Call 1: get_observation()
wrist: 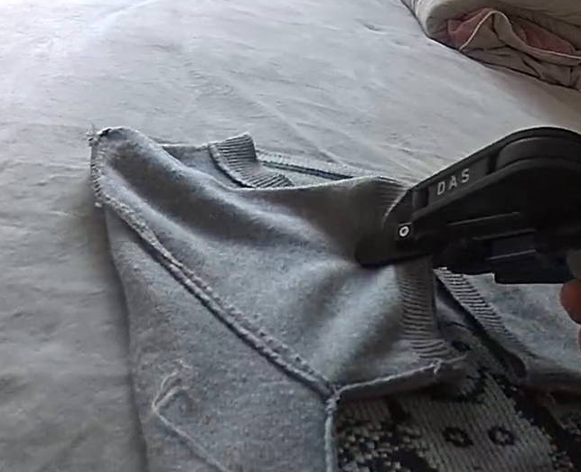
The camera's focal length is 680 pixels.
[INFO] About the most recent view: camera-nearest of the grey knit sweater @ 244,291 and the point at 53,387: point at 53,387
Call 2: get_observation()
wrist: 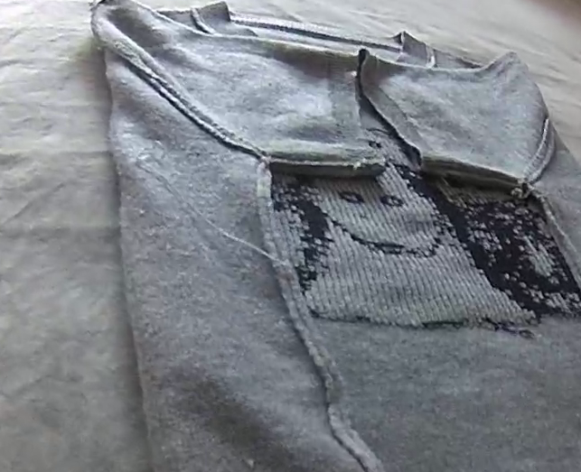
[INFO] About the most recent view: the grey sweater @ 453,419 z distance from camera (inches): 9.6
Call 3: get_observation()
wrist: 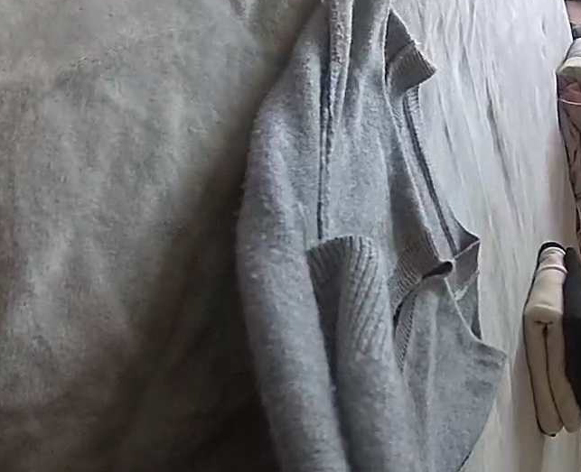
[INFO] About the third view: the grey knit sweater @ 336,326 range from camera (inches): 6.2
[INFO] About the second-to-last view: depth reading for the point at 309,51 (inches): 18.1
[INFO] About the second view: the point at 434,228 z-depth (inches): 13.4
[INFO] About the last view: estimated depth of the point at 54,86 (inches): 6.9
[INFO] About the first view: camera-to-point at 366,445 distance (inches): 9.1
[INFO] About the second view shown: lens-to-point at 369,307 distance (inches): 11.0
